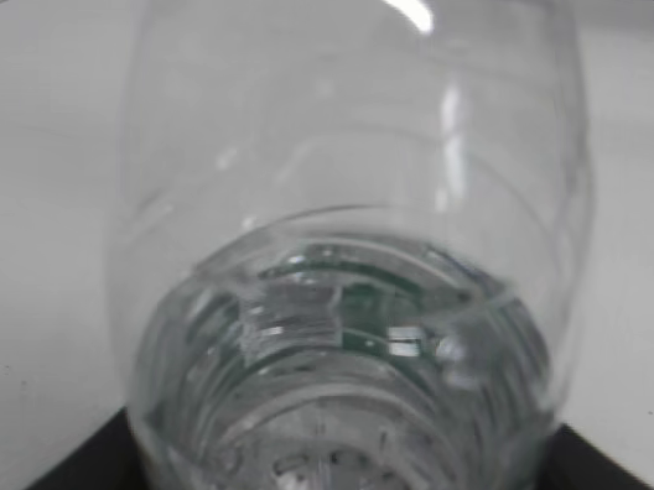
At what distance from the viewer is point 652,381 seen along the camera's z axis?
180 mm

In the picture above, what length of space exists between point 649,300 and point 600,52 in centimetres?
22.8

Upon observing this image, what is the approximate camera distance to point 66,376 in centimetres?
17.1

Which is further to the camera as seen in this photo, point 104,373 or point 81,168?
point 81,168

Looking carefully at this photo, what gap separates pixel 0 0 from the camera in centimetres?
47.2

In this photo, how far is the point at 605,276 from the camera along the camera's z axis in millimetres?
216

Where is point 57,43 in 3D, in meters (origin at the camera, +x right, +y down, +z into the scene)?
(-0.167, -0.125, 0.376)

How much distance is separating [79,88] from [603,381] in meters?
0.286

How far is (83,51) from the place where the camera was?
1.212ft

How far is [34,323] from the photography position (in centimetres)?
18.7

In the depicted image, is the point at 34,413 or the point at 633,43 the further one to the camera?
the point at 633,43

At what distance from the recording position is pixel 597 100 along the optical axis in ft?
1.071

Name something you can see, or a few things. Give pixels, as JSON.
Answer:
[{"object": "bottle", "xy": [341, 244]}]

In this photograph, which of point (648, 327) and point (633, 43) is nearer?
point (648, 327)

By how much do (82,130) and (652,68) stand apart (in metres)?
0.320

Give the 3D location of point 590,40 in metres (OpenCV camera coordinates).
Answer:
(0.169, -0.132, 0.396)

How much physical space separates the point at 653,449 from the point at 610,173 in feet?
0.463

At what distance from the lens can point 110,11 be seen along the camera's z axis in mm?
424
